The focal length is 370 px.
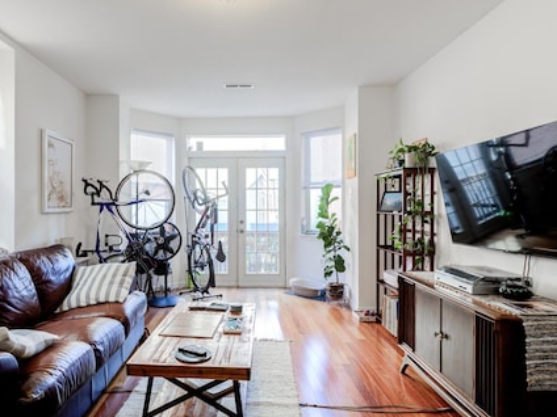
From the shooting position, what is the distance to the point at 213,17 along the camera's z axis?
8.73ft

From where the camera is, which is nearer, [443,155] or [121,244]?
[443,155]

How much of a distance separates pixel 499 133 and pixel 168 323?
2.65m

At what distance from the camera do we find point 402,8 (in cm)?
270

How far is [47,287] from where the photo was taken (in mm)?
2750

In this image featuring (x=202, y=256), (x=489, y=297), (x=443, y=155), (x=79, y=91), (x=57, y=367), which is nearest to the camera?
(x=57, y=367)

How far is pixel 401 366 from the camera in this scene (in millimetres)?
3106

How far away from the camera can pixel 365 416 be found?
94.1 inches

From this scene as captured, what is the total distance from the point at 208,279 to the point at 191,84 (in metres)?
2.83

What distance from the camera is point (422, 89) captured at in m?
3.85

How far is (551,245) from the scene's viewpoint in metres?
2.14

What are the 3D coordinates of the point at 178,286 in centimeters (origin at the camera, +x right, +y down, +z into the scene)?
(-159, 122, 557)

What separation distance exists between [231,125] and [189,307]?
3.56 meters

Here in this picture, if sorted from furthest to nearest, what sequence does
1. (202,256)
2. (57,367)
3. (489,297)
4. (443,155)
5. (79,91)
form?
(202,256)
(79,91)
(443,155)
(489,297)
(57,367)

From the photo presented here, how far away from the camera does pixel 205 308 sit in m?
2.88

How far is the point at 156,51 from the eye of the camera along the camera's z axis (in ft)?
10.5

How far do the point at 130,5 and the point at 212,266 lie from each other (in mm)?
3467

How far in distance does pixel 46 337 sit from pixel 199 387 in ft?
3.14

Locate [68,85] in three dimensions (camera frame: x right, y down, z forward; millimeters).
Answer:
(-2415, -1409, 3964)

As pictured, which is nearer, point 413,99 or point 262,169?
point 413,99

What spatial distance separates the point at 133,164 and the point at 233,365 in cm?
299

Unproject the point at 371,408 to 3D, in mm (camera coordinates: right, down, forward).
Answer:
(584, 1305, 2486)
